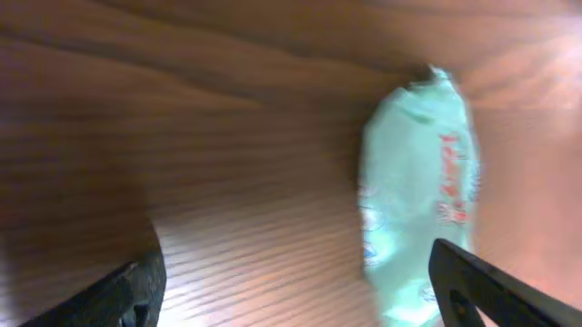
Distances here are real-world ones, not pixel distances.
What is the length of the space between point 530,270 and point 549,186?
8.0 cm

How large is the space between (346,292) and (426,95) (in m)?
0.106

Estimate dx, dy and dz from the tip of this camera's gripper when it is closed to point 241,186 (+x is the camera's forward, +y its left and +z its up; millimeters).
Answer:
(20, 18, 25)

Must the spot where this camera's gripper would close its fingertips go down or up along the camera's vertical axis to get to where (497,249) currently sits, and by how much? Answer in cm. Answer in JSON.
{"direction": "down", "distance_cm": 3.4}

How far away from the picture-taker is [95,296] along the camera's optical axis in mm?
64

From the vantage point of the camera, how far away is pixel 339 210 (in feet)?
0.465

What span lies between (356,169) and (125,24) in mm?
110

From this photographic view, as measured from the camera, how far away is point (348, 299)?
151 mm

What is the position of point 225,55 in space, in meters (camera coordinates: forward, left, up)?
(0.107, 0.023, 0.039)

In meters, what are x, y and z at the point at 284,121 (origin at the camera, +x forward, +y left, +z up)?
(0.122, 0.002, 0.017)

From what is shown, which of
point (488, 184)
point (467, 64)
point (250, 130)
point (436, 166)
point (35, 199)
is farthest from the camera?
point (488, 184)

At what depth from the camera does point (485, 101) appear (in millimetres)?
201

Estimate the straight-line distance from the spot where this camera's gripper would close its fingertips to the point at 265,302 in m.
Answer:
0.041

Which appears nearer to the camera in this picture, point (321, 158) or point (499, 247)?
point (321, 158)

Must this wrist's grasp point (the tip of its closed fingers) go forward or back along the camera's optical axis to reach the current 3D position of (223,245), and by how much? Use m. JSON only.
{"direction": "forward", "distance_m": 0.018}

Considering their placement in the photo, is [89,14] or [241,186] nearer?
[89,14]

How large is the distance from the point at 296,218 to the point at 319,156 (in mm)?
29

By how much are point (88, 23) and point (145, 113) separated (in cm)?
2.9

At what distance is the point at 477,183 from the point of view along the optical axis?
0.206 meters

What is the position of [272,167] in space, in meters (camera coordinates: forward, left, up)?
(0.121, 0.007, -0.002)

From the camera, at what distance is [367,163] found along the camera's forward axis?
14.4cm

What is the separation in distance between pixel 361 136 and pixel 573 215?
0.327 m

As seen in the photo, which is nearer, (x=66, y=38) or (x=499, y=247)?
(x=66, y=38)

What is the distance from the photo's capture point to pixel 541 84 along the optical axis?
245 mm

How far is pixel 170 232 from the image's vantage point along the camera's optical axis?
103 mm

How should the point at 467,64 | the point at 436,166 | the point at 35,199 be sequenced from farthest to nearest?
the point at 467,64 > the point at 436,166 > the point at 35,199

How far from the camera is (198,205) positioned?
4.21 inches
